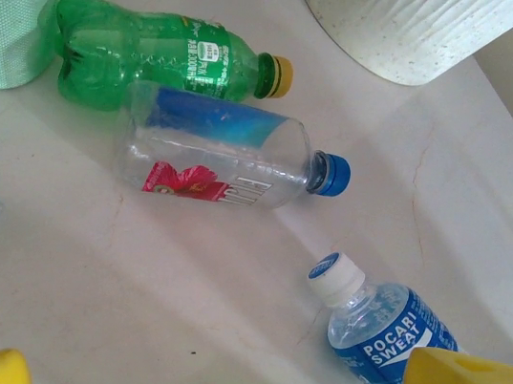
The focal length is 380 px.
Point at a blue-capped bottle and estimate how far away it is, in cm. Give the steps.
Pixel: (379, 320)
Opposite edges: (348, 366), (422, 300)
Span in pixels = √((422 - 348)² + (366 - 300)²) = 99 px
True span ≈ 6.0 cm
Distance = focal length × true span / span in pixels = 380 × 6.0 / 99 = 23.0 cm
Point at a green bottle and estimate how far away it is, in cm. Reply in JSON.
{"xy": [110, 47], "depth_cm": 20.5}
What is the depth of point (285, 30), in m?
0.36
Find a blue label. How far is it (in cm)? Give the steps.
Pixel: (377, 360)
Opposite edges: (363, 381), (435, 316)
Span in pixels = √((435 - 363)² + (381 - 316)²) = 97 px
True span ≈ 5.7 cm
Distance = focal length × true span / span in pixels = 380 × 5.7 / 97 = 22.3 cm
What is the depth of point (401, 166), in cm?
36.1
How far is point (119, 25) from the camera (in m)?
0.21
